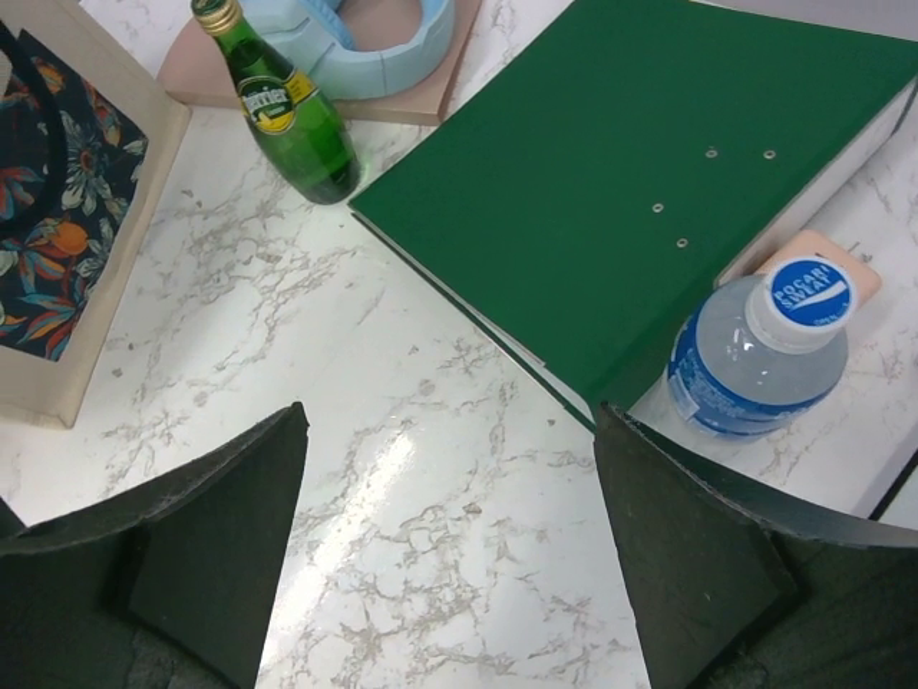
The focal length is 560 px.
Query: For the cap seen at (805, 300) to reach the green bottle, which vertical direction in the image does it need to move?
Result: up
Query: Depth check: is the cap seen at (805, 300) closer to or farther from the camera than the green binder is? Answer closer or farther.
Result: closer
Query: Which is it for the green bottle to reach the cap seen at (805, 300): farther from the camera, or closer to it?
Result: closer
Query: Imagine someone sliding the green binder over to the cap seen at (805, 300). Right or left, in the image?
Result: right
Query: which way to slide the green bottle so it lines up with the gripper, left or right in the photo?
Result: right
